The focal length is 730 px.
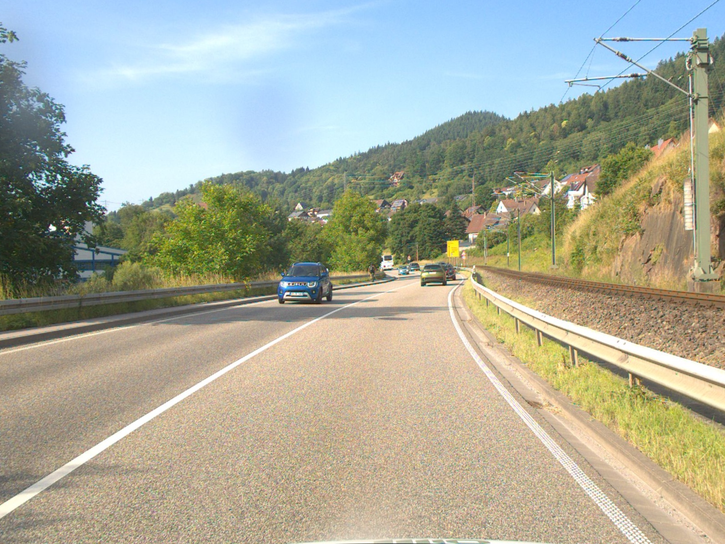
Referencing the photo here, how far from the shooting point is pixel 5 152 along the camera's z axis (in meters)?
17.6

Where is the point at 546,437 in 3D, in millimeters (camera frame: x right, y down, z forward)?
(1638, 1400, 6447)

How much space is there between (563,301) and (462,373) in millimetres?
9270

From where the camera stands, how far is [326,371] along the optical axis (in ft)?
33.0

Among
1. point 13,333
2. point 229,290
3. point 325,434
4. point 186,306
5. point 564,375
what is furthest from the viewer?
point 229,290

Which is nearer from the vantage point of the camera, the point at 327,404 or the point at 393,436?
the point at 393,436

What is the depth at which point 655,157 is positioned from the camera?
99.8 ft

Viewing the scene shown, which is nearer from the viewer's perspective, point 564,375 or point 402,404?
point 402,404

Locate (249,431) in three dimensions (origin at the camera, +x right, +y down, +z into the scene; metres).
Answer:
(-0.98, 1.33, 6.44)

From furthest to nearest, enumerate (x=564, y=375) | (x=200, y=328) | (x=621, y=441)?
(x=200, y=328) > (x=564, y=375) > (x=621, y=441)

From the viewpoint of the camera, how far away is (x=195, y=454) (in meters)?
5.79

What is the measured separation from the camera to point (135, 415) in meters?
7.21

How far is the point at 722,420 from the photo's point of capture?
20.8 ft

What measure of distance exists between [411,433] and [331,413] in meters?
1.12

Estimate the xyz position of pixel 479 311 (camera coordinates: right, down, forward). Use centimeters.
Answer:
(327, 105, 2034)

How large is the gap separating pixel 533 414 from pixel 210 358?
18.8 feet

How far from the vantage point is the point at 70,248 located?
22.1 metres

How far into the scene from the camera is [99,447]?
5933 millimetres

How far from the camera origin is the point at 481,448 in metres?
6.02

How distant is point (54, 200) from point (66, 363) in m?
11.3

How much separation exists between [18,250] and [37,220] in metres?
1.03

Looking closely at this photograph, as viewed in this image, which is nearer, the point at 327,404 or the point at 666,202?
the point at 327,404

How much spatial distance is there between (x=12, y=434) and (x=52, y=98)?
14.6 m
